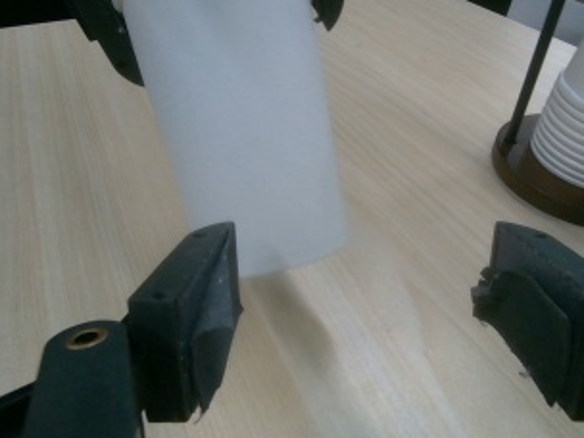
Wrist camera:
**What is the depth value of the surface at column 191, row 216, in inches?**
5.3 in

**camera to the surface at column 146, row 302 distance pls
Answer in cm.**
6.6 cm

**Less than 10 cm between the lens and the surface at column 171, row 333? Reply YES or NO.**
YES

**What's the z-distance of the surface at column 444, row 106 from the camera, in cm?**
30.8 cm

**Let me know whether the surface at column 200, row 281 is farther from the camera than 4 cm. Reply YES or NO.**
YES

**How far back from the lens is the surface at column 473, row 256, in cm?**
20.1 cm

